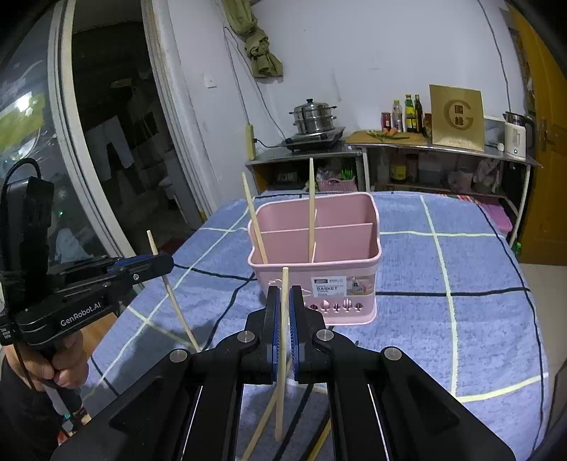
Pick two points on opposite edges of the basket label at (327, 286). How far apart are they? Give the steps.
Actual span ≈ 3.8 cm
Opposite edges: (312, 286), (346, 286)
Apparent span = 346 − 312 = 34 px
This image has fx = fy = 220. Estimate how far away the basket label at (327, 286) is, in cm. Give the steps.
Distance = focal length × actual span ÷ apparent span = 220 × 3.8 ÷ 34 = 24.6 cm
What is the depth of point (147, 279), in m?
0.151
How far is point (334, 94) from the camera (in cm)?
126.3
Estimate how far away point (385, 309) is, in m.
0.263
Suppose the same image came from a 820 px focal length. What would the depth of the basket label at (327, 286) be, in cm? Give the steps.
Distance = focal length × actual span ÷ apparent span = 820 × 3.8 ÷ 34 = 91.6 cm
